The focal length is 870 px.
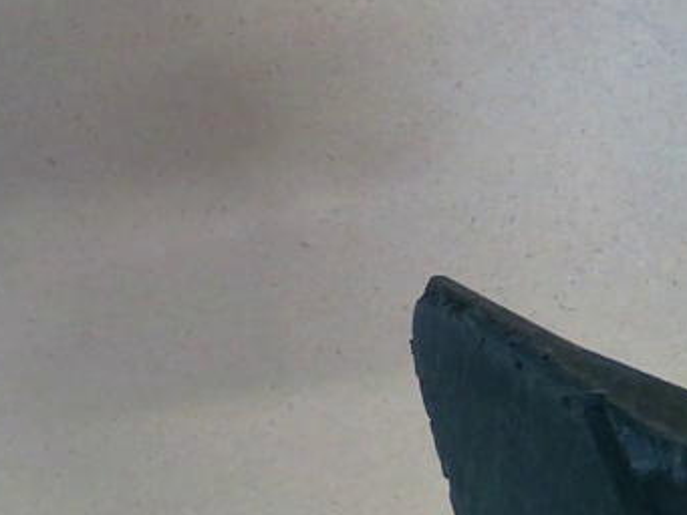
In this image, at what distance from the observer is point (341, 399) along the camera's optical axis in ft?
0.79

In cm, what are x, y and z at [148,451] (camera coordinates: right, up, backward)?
(-5.5, -5.5, -24.6)

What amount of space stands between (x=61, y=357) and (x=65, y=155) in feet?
0.20

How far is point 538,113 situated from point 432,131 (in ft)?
0.08

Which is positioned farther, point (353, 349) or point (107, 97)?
point (353, 349)

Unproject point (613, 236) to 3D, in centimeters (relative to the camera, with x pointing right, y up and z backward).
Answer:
(6.1, 0.5, -21.9)

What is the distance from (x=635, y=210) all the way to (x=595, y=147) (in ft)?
0.06

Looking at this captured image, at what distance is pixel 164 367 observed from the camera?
23.3 centimetres

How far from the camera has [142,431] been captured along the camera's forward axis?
0.24 meters

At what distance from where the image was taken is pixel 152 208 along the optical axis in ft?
0.69

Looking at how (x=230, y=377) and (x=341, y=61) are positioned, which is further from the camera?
(x=230, y=377)

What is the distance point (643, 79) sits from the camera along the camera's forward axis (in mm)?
201

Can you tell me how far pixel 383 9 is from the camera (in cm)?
19.0

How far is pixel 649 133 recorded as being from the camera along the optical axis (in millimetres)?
207

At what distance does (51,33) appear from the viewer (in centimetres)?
18.8

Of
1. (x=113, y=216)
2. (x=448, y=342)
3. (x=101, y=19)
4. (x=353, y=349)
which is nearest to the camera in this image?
(x=448, y=342)

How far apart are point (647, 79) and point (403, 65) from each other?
5.2 centimetres

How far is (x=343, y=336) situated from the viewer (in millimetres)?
230

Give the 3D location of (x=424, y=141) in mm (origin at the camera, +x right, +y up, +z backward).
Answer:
(18, 27, -205)

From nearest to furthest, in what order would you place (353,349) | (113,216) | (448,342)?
(448,342) → (113,216) → (353,349)

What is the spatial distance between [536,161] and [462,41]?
0.111 feet

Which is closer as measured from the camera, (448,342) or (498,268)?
(448,342)

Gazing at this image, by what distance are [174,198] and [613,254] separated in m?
0.10
